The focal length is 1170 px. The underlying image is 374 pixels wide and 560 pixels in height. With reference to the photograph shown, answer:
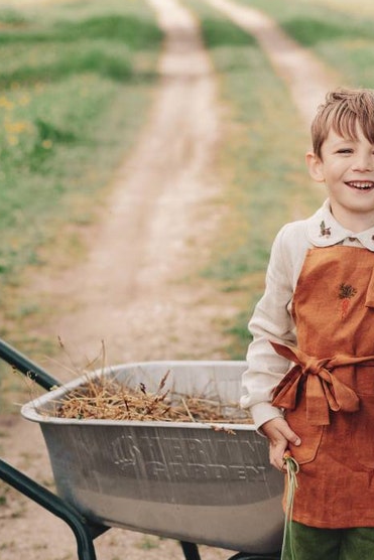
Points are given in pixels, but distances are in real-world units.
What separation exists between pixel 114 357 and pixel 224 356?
0.64 metres

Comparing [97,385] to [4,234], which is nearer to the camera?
[97,385]

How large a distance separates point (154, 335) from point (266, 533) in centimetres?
399

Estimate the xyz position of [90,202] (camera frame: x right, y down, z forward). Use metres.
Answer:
(-0.87, -0.69, 10.60)

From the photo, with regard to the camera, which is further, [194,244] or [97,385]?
[194,244]

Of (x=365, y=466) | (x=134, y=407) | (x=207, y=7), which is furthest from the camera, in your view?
(x=207, y=7)

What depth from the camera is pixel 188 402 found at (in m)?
3.57

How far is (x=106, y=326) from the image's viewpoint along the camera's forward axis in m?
7.24

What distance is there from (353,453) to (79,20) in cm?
2539

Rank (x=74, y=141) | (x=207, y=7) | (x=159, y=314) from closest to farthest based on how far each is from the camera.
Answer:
(x=159, y=314), (x=74, y=141), (x=207, y=7)

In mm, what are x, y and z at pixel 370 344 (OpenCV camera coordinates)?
(440, 156, 2776)

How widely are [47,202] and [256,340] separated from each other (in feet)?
24.9

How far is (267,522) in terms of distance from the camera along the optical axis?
10.1ft

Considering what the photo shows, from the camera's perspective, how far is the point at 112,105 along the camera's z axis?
52.0 ft

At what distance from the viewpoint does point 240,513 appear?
3.11m

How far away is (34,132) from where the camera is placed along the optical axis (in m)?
12.9

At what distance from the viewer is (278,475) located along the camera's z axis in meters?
3.00

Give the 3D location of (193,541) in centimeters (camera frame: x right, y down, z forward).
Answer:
(2, 72, 322)

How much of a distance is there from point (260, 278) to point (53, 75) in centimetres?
1095

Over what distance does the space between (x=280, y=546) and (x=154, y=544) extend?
162 cm

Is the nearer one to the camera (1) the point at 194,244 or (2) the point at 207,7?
(1) the point at 194,244

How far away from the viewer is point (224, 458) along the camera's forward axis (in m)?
3.06

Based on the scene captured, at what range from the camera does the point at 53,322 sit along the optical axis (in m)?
7.28
